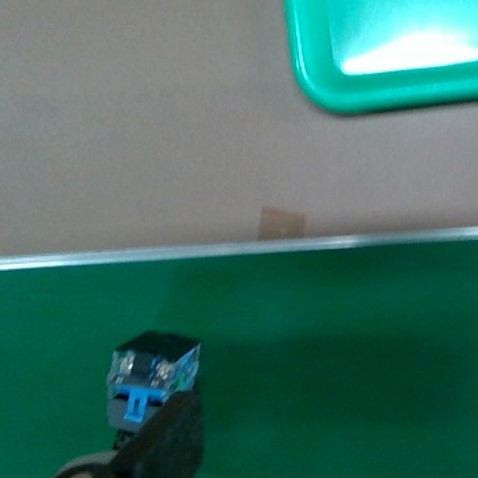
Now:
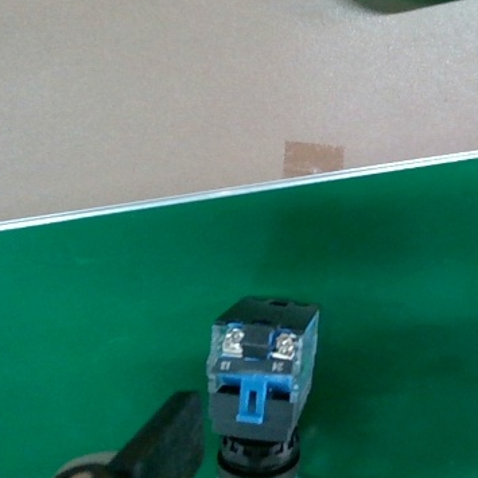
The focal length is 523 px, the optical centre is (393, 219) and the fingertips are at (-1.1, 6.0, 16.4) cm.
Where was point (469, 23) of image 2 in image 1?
[406, 132]
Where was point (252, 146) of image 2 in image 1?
[235, 207]
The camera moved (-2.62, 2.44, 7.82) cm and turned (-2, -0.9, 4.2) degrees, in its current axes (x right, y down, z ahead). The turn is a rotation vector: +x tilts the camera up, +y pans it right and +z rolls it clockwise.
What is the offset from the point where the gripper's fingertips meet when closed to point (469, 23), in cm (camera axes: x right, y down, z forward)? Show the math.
Match in image 1: (406, 132)
Lens distortion: small
Corrected for the turn = (406, 132) rotated by (2, 0.9, -4.2) degrees = (407, 112)
Disparity in y = 112 − 23 = 89 px
Pixels from centre = 112 − 219 = -107 px
Depth = (focal length × move down − pixels from centre × move ahead) ÷ disparity = (523 × 2.44 − (-107) × 7.82) ÷ 89 = (1276.12 − (-836.74)) ÷ 89 = 2112.86 ÷ 89 = 23.7 cm
Right of the camera = (x − centre x) × depth ÷ focal length = (469 − 393) × 23.7 ÷ 523 = 3.4 cm
Down from the camera = (y − centre y) × depth ÷ focal length = (23 − 219) × 23.7 ÷ 523 = -8.9 cm
Offset = (right, down, depth) − fingertips = (3.4, -8.9, 23.7) − (-1.1, 6.0, 16.4) = (4.5, -14.9, 7.3) cm
Would closing now pinch that exact spot? no
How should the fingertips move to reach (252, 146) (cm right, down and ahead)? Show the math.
Match in image 1: (235, 207)
Lens distortion: small
Corrected for the turn = (235, 207) rotated by (2, 0.9, -4.2) degrees = (243, 200)
Disparity in y = 200 − 146 = 54 px
Pixels from centre = 200 − 219 = -19 px
Depth = (focal length × move down − pixels from centre × move ahead) ÷ disparity = (523 × 2.44 − (-19) × 7.82) ÷ 54 = (1276.12 − (-148.58)) ÷ 54 = 1424.7 ÷ 54 = 26.4 cm
Right of the camera = (x − centre x) × depth ÷ focal length = (252 − 393) × 26.4 ÷ 523 = -7.1 cm
Down from the camera = (y − centre y) × depth ÷ focal length = (146 − 219) × 26.4 ÷ 523 = -3.7 cm
Offset = (right, down, depth) − fingertips = (-7.1, -3.7, 26.4) − (-1.1, 6.0, 16.4) = (-6.0, -9.7, 10.0) cm
Would closing now pinch that exact spot? no
